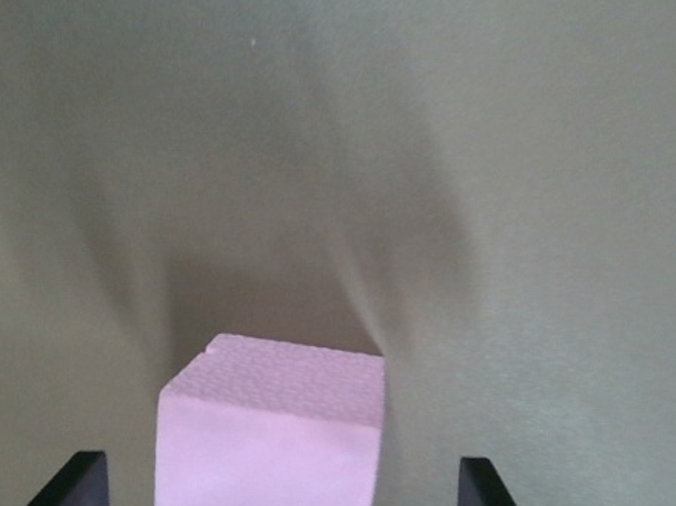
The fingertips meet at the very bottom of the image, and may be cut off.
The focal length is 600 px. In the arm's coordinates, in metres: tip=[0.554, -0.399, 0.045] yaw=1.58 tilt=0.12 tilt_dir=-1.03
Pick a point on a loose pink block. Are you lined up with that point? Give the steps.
Loose pink block: at (268, 491)
Where the gripper would land: (284, 487)
Error right in the picture ≈ -0.003 m
Error up in the picture ≈ 0.004 m
Picture right, in the arm's axes = (cos(yaw), sin(yaw)) = (cos(1.58), sin(1.58)) = (-0.009, 1.000)
Picture up, in the arm's axes = (-sin(yaw), cos(yaw)) = (-1.000, -0.009)
Move = error right · picture right + error up · picture up = -0.003 · (-0.009, 1.000) + 0.004 · (-1.000, -0.009) = (-0.004, -0.003) m
New position = tip + move = (0.554, -0.399) + (-0.004, -0.003) = (0.550, -0.402) m
Length of the move = √((-0.004)² + (-0.003)²) = 0.005 m
Lined up (within 0.02 m)? 0.005 < 0.02, so yes
